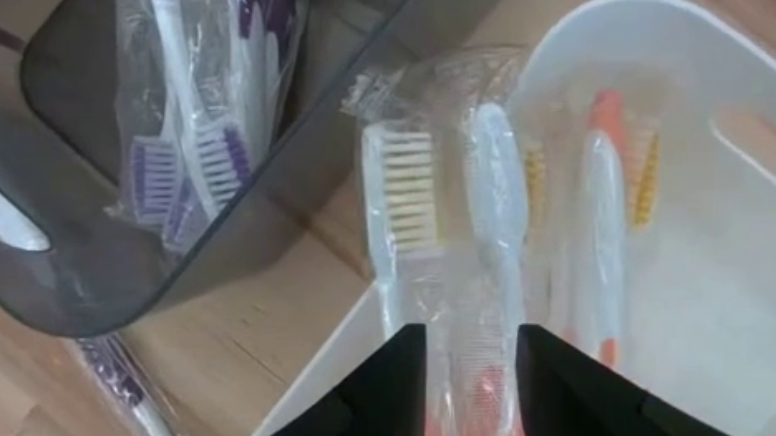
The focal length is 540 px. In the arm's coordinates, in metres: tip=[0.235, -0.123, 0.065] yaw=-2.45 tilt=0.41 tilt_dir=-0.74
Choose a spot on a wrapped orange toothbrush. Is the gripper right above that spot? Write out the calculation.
Wrapped orange toothbrush: at (481, 320)
Spot straight below the gripper: (471, 336)
Error right in the image ~ 0.003 m
Error up in the image ~ 0.003 m
Image right, in the arm's axes = (cos(yaw), sin(yaw)) = (cos(-2.45), sin(-2.45)) = (-0.770, -0.638)
Image up, in the arm's axes = (-sin(yaw), cos(yaw)) = (0.638, -0.770)
Move = error right * image right + error up * image up = 0.003 * (-0.770, -0.638) + 0.003 * (0.638, -0.770) = (0.000, -0.004) m
Goal = tip + move = (0.235, -0.123) + (0.000, -0.004) = (0.235, -0.127) m
Length of the move = sqrt(0.000**2 + (-0.004)**2) = 0.004 m
Lined up (within 0.02 m)? 0.004 < 0.02, so yes
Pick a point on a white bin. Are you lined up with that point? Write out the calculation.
White bin: at (720, 237)
Spot straight below the gripper: (471, 336)
Error right in the image ~ 0.087 m
Error up in the image ~ 0.027 m
Image right, in the arm's axes = (cos(yaw), sin(yaw)) = (cos(-2.45), sin(-2.45)) = (-0.770, -0.638)
Image up, in the arm's axes = (-sin(yaw), cos(yaw)) = (0.638, -0.770)
Move = error right * image right + error up * image up = 0.087 * (-0.770, -0.638) + 0.027 * (0.638, -0.770) = (-0.050, -0.076) m
Goal = tip + move = (0.235, -0.123) + (-0.050, -0.076) = (0.185, -0.199) m
Length of the move = sqrt((-0.050)**2 + (-0.076)**2) = 0.091 m
Lined up (within 0.02 m)? 0.091 >= 0.02, so no
